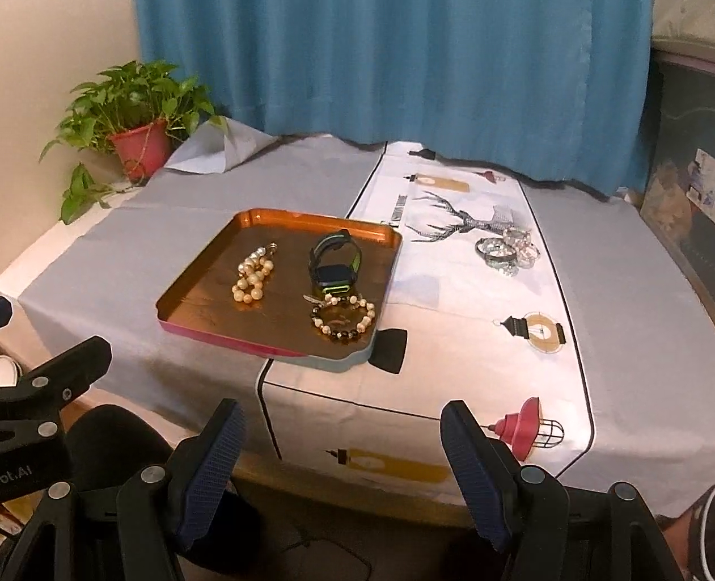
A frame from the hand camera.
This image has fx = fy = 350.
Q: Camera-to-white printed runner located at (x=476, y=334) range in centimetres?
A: 35.8 cm
